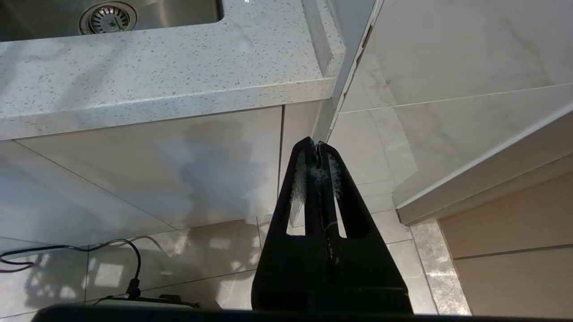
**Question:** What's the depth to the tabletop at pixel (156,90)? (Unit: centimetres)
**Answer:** That's 29.0 centimetres.

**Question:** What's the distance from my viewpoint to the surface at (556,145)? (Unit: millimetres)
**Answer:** About 455 millimetres from the camera.

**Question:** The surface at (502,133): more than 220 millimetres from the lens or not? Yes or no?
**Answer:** Yes

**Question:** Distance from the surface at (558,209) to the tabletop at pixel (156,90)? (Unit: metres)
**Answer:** Straight line: 0.781 metres.

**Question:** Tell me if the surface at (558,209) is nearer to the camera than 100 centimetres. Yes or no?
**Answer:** Yes

